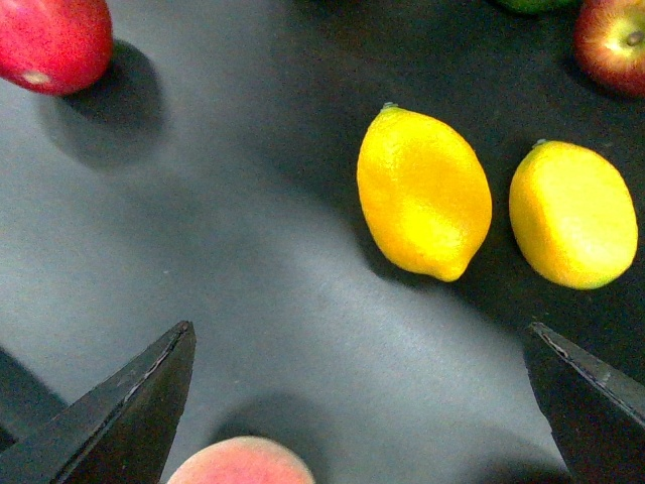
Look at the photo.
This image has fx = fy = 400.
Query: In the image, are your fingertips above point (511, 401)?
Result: yes
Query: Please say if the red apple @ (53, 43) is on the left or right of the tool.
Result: left
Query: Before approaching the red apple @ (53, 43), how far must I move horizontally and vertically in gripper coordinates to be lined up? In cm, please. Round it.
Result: left: 15 centimetres / up: 6 centimetres
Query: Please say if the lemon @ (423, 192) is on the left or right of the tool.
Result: right
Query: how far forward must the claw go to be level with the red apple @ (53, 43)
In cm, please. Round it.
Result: 16 centimetres
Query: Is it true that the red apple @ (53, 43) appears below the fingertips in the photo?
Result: no
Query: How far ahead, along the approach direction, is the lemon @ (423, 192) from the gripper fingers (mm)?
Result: 102 millimetres
